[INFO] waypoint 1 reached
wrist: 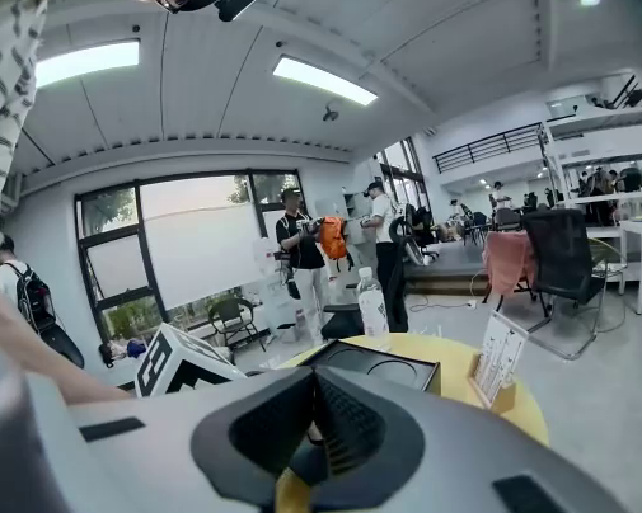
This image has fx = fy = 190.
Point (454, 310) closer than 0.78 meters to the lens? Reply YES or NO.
NO
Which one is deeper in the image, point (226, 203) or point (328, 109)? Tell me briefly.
Point (226, 203) is the more distant one.
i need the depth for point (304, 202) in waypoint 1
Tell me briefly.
About 3.38 meters from the camera.
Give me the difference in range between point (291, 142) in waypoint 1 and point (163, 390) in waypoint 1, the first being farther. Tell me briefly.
Point (291, 142) in waypoint 1 sits 2.91 meters further back.
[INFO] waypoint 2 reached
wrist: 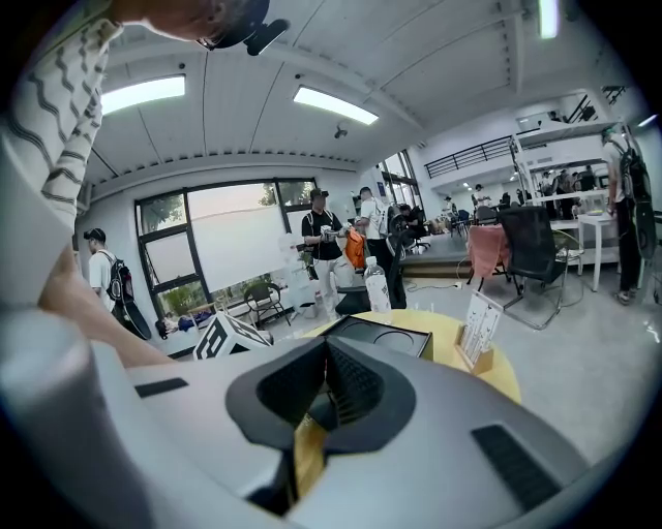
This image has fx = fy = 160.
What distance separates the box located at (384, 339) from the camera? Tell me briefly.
Depth: 0.32 meters.
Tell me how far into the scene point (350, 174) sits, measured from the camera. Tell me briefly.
Roughly 3.56 meters from the viewpoint.
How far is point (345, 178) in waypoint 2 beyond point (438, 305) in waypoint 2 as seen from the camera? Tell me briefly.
Point (345, 178) in waypoint 2 sits 1.90 meters further back.
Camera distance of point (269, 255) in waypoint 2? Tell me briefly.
Approximately 2.80 meters.
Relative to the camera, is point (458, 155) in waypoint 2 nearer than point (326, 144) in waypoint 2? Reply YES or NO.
NO
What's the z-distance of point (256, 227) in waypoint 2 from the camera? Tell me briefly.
The depth is 2.66 meters.
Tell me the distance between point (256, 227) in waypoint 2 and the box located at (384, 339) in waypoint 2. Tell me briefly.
It's about 2.88 meters.
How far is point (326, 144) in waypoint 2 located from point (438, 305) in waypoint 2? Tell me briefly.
Looks like 3.21 meters.
